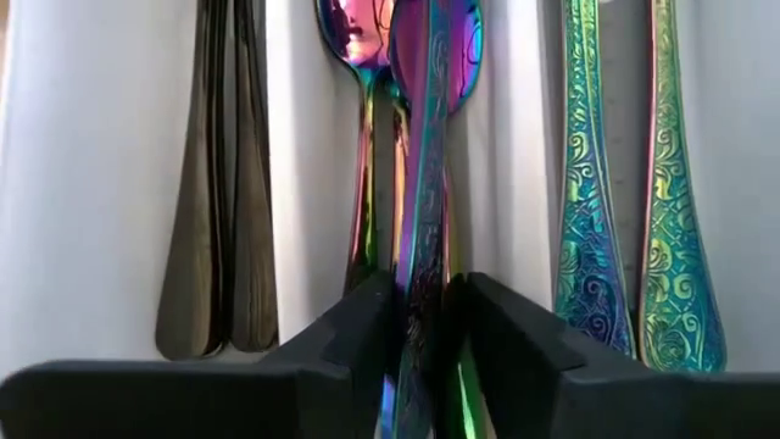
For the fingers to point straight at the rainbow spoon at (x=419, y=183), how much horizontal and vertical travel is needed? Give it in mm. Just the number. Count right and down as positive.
-4, -32

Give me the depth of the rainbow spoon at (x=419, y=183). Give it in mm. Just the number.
94

